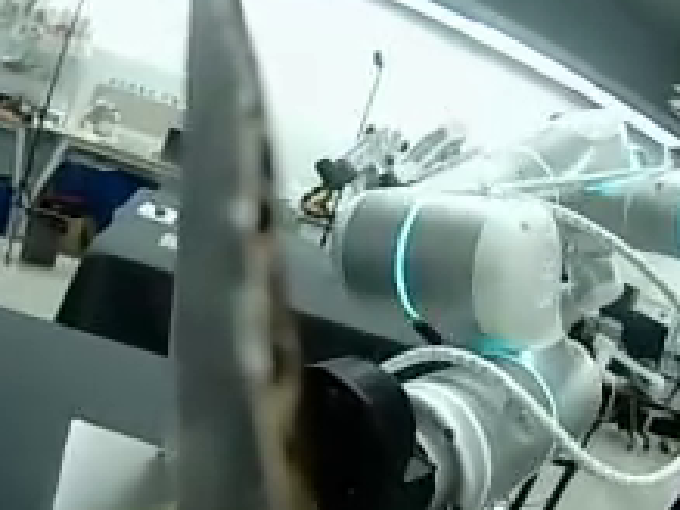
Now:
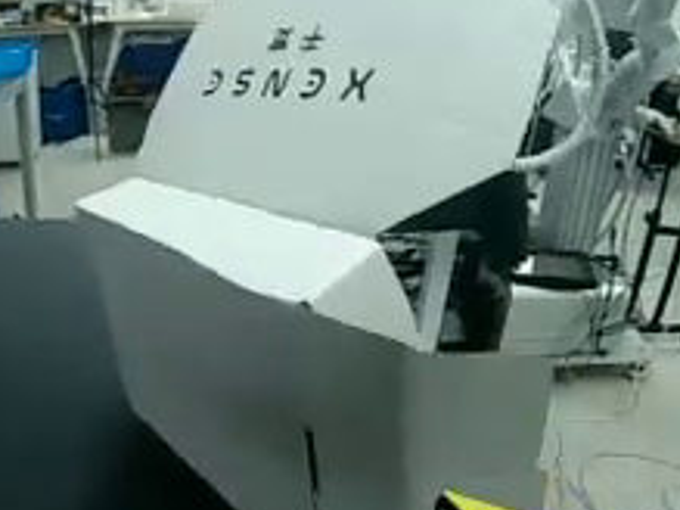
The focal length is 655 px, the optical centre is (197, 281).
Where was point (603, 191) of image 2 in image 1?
hidden
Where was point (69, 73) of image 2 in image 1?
[4, 170]
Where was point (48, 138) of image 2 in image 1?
out of view
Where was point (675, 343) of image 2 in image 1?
out of view
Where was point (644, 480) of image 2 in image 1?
out of view
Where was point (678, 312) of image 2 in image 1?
out of view
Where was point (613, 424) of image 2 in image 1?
out of view
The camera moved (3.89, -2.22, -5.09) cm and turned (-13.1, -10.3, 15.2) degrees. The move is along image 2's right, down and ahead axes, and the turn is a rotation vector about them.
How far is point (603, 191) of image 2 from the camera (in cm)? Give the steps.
Same point in image 1: hidden, so can't triangulate
Estimated depth ≈ 167.9 cm
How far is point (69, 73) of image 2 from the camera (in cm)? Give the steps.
Same point in image 1: (4, 170)
Lens distortion: too large to triangulate
Estimated depth ≈ 422.7 cm
